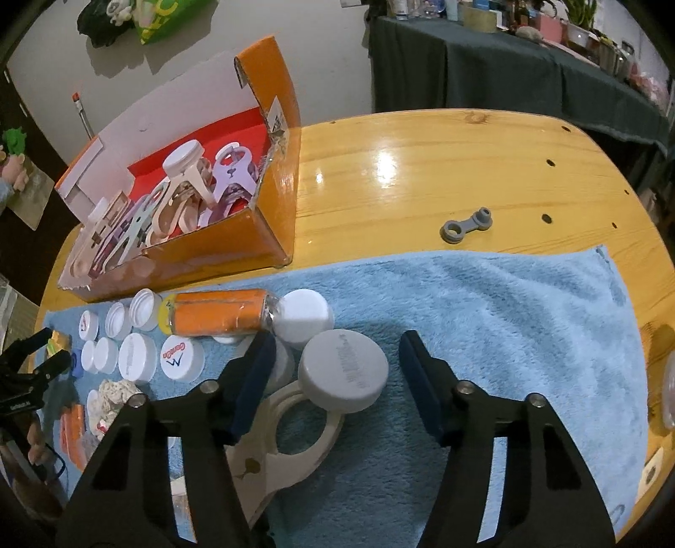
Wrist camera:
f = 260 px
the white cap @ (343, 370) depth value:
9.9 centimetres
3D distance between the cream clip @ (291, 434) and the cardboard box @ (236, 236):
10.6 centimetres
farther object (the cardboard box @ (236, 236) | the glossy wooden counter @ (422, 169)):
the glossy wooden counter
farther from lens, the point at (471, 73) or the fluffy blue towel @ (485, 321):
the point at (471, 73)
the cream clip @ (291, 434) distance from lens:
10.8 centimetres
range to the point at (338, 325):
13.4 centimetres
